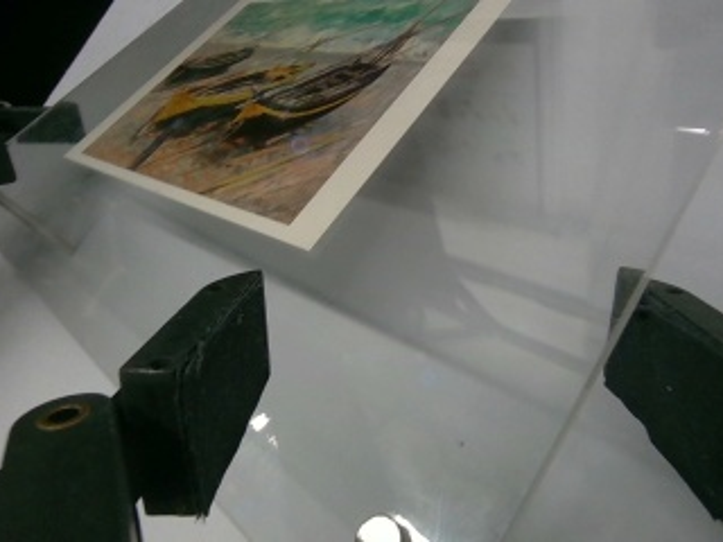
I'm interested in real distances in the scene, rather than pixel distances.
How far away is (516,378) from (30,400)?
10.48 inches

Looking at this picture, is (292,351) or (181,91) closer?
(292,351)

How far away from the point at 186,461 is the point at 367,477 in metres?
0.094

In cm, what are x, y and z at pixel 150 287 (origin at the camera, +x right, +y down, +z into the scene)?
(-10.6, 0.9, 25.6)

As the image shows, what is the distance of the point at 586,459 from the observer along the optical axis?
11.9 cm

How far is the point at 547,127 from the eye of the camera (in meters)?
0.161

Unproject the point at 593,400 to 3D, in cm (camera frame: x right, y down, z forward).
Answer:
(6.0, 3.4, 12.3)

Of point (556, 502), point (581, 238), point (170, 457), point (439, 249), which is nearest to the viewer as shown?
point (170, 457)

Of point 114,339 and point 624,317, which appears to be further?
point 114,339

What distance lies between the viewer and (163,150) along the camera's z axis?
199 millimetres

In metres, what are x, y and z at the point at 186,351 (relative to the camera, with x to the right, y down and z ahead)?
(-0.024, 0.011, 0.070)

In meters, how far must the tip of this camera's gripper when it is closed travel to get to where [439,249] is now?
0.059

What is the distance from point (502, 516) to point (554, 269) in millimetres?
70

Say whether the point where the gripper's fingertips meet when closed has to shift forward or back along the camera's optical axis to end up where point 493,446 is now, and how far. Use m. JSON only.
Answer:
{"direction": "forward", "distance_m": 0.022}

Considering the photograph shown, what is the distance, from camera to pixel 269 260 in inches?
8.38

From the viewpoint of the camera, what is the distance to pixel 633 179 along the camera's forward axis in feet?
0.454

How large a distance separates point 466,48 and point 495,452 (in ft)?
0.400

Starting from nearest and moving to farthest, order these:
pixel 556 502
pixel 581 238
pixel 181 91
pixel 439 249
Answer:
pixel 556 502 → pixel 581 238 → pixel 439 249 → pixel 181 91

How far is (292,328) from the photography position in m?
0.192

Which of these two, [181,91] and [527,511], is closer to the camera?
[527,511]

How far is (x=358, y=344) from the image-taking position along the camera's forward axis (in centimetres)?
17.2

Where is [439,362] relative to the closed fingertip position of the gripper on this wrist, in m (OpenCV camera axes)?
(0.007, 0.022, 0.040)

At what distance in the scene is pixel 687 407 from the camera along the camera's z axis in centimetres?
7.2

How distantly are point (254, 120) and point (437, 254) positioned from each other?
8.3 cm

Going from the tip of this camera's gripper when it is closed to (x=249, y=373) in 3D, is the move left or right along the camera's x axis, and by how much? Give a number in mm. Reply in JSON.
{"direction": "left", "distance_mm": 37}

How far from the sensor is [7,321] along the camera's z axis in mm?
332

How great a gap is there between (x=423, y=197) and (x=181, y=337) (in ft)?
0.400
